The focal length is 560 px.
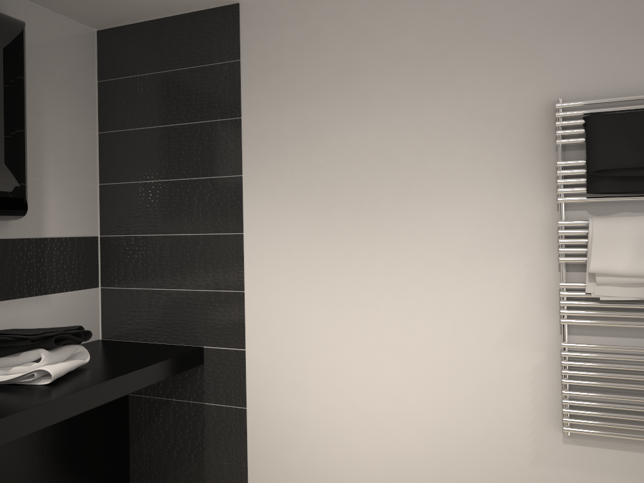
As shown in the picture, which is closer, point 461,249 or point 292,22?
point 461,249

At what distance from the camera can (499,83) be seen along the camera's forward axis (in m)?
2.25

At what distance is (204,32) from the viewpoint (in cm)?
277

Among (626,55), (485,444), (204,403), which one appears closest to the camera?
(626,55)

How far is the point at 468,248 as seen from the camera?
2.29m

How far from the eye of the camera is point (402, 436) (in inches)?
94.2

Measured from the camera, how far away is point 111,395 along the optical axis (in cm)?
218

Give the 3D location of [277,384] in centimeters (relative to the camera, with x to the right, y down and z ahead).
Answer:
(-21, 76, 262)

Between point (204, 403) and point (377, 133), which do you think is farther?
point (204, 403)

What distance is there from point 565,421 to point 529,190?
0.89 meters

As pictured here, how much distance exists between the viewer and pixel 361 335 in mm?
2464

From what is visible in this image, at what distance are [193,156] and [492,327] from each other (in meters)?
1.62

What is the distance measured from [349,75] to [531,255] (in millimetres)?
1094

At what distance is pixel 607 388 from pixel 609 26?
136cm

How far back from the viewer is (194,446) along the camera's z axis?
279 cm

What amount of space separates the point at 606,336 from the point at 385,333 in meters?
0.86

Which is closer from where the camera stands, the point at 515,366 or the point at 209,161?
the point at 515,366

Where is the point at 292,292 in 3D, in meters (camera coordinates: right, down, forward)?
(-0.14, 0.32, 2.59)

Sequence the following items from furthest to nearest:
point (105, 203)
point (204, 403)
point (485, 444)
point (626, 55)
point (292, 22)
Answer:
point (105, 203) → point (204, 403) → point (292, 22) → point (485, 444) → point (626, 55)

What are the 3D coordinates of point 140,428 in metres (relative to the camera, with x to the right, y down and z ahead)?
(-0.95, 1.07, 2.91)

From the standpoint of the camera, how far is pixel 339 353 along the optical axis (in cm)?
250

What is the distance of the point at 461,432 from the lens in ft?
7.55

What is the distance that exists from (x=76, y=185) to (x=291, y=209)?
1.17m
